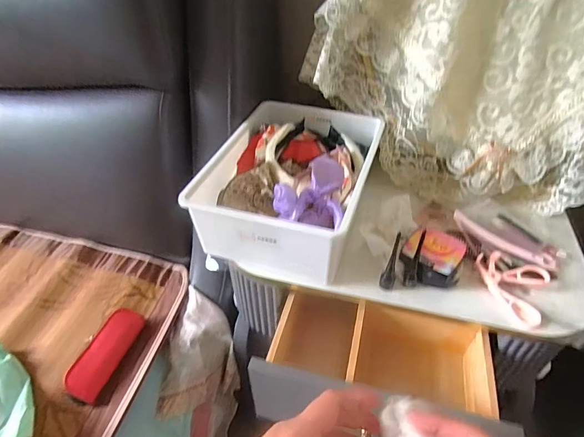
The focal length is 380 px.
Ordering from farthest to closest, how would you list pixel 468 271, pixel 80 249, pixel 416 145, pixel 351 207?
pixel 80 249 > pixel 416 145 > pixel 468 271 > pixel 351 207

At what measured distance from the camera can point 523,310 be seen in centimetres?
44.5

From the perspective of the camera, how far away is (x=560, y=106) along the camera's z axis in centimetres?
51.7

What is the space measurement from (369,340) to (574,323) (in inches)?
9.78

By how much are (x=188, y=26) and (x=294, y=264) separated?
0.38 m

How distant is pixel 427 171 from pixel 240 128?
0.982 ft

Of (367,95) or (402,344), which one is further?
(367,95)

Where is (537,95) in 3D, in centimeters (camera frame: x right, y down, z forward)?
(34.2, -17.2, 52.4)

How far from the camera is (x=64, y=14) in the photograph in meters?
0.53

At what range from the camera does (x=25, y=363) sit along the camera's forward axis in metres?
0.58

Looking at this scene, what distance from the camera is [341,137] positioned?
586mm

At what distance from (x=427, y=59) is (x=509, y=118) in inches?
5.83

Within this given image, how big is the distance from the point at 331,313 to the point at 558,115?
425mm

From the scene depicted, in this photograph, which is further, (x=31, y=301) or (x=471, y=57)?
(x=31, y=301)

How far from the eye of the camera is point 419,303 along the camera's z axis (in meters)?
0.47

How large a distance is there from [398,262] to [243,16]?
16.08 inches

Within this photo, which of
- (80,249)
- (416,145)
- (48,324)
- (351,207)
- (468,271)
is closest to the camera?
(351,207)

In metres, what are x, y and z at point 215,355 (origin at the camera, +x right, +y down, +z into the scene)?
(-0.131, 0.235, 0.646)

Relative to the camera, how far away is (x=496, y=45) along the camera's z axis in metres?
0.52

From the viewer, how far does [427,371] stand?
1.706 ft

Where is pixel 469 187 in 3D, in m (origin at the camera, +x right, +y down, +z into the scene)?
(0.276, -0.049, 0.583)

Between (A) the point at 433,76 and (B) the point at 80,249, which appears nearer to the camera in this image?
(A) the point at 433,76

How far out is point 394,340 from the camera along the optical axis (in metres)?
0.54
